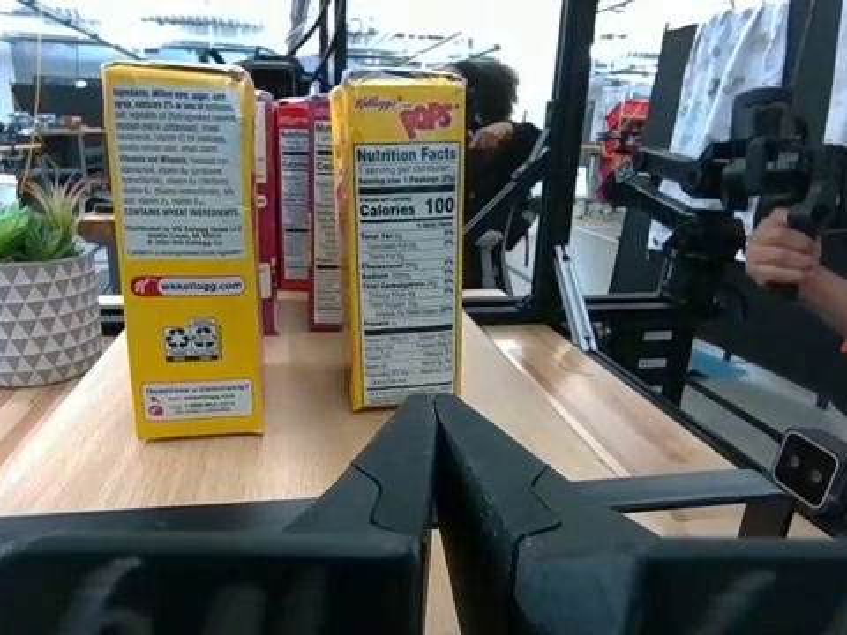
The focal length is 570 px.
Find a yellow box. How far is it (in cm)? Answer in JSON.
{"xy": [179, 108], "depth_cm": 16.7}
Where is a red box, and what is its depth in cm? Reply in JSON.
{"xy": [293, 108], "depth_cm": 35.9}
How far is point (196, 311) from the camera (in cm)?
18.6
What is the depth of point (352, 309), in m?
0.21
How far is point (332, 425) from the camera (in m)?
0.22
